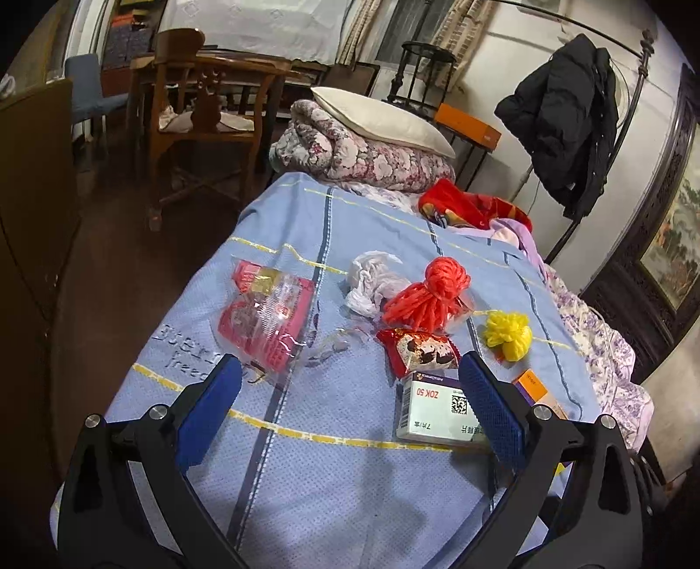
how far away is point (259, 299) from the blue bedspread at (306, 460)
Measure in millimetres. About 100 mm
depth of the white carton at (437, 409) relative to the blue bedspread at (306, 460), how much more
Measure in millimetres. About 25 mm
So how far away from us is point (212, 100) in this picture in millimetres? About 625 mm
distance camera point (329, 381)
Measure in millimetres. About 173 mm
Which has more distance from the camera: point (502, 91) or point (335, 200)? Point (502, 91)
